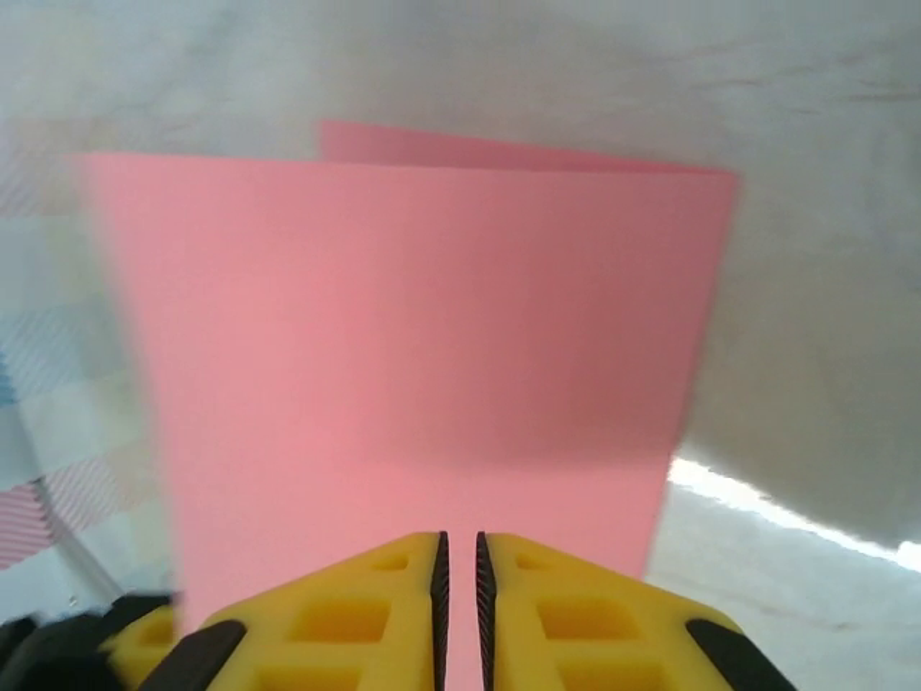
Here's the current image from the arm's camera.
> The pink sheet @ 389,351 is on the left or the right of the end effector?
Hmm, left.
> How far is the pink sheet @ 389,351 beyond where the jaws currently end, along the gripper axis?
Roughly 56 millimeters.
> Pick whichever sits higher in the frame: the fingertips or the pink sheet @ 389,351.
The pink sheet @ 389,351 is higher in the frame.
